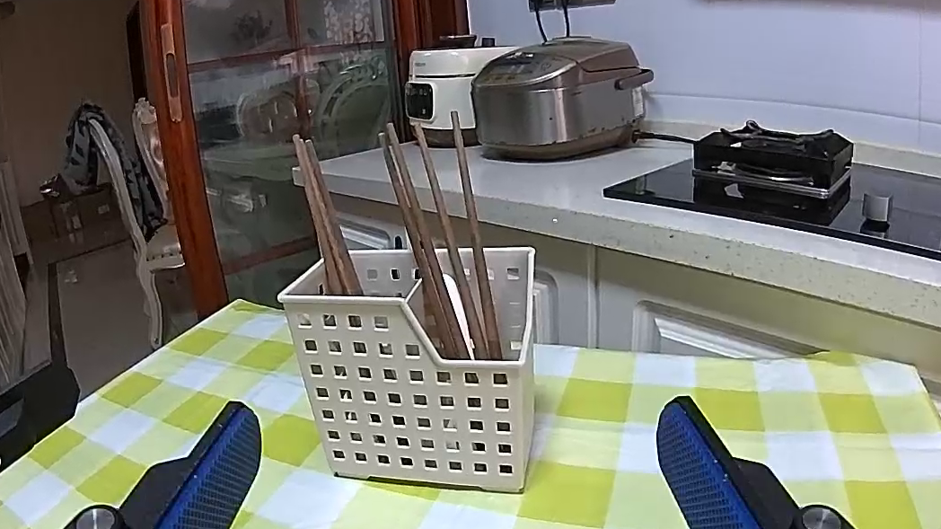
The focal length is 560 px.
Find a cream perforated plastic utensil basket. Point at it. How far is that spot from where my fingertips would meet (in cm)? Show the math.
Where the fingertips would meet: pixel (465, 415), depth ≈ 12.9 cm
Cream perforated plastic utensil basket: pixel (393, 408), depth ≈ 34.1 cm
Ahead = object depth - fingertip depth = 34.1 - 12.9 = 21.2 cm
Right of the fingertips ≈ -4.3 cm
Down from the fingertips ≈ 5.5 cm
Distance = √(ahead² + right² + down²) = √(21.2² + (-4.3)² + 5.5²) = 22.3 cm
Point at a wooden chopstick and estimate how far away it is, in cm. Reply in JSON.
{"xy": [488, 303], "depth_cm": 36.1}
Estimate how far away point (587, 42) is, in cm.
97.4
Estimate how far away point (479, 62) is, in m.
1.166
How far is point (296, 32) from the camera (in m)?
1.300
